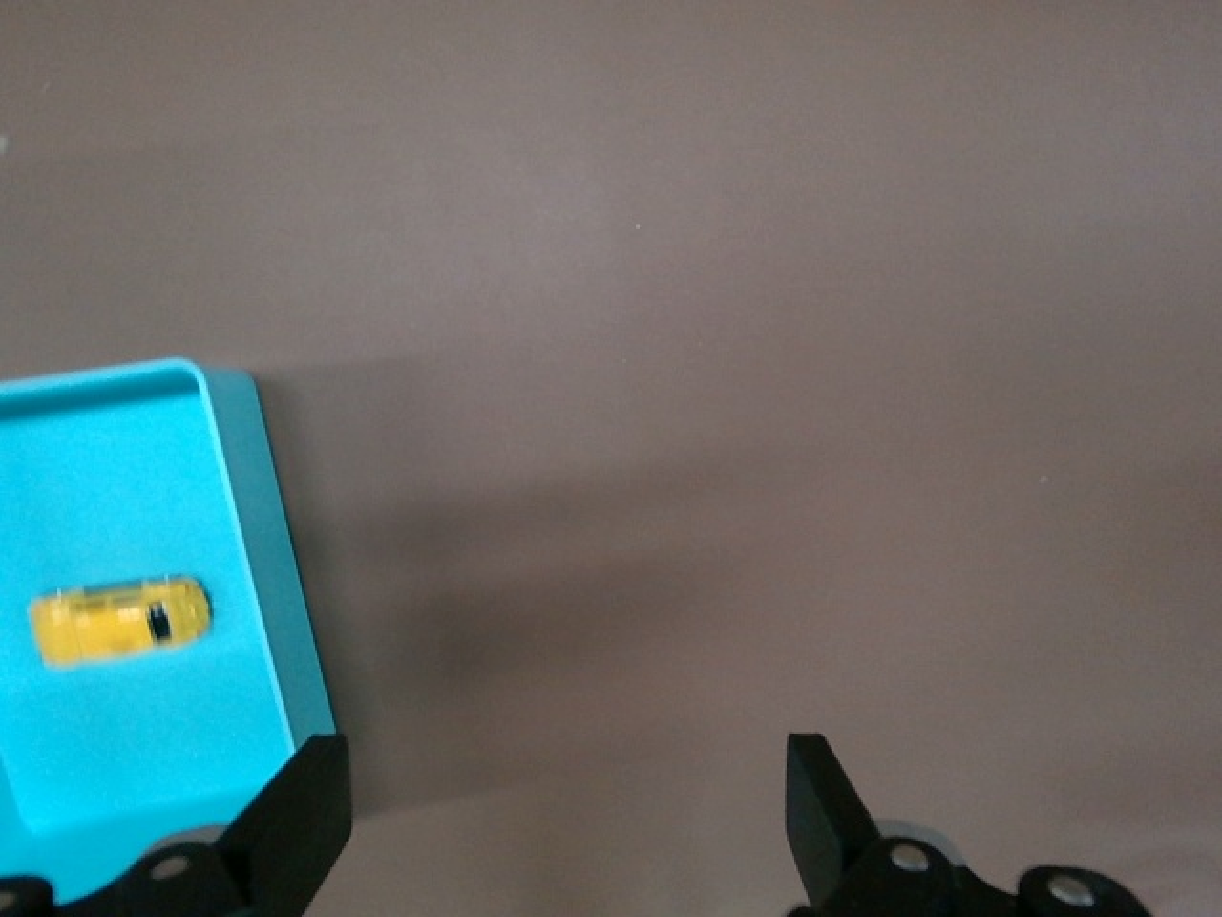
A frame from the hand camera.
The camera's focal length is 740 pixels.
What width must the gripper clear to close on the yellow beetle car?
4.7 cm or so.
